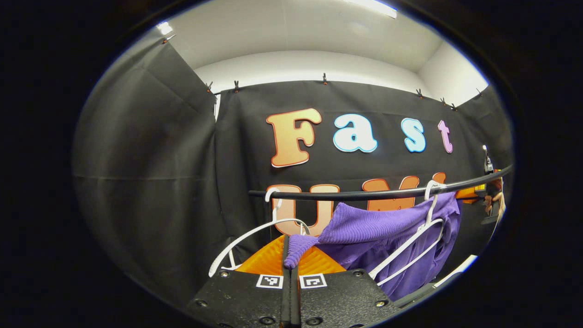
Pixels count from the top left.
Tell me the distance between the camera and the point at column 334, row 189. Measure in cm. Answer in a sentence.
Its depth is about 62.1 cm.
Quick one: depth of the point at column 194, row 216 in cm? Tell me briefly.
Approximately 46.3 cm.
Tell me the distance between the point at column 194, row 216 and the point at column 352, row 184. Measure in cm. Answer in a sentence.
The distance is about 69.7 cm.
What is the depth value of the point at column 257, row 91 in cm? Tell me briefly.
78.1 cm, roughly.
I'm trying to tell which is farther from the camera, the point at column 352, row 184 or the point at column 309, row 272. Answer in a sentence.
The point at column 352, row 184 is further.
